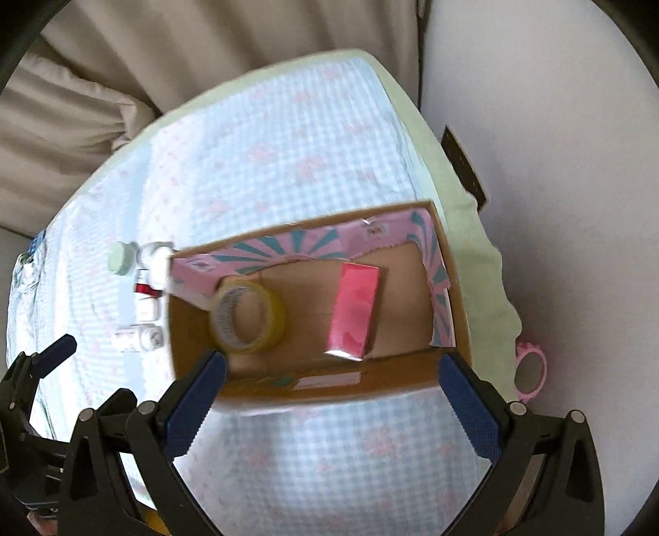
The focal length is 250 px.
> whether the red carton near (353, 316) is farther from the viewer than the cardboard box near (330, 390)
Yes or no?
yes
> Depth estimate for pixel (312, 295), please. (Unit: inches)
Roughly 12.2 inches.
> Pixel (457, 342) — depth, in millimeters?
Depth: 196 millimeters.
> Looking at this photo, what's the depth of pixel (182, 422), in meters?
Maybe 0.065 meters.
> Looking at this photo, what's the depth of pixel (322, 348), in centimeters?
Looks like 29.6 centimeters.
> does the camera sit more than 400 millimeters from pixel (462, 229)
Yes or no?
no
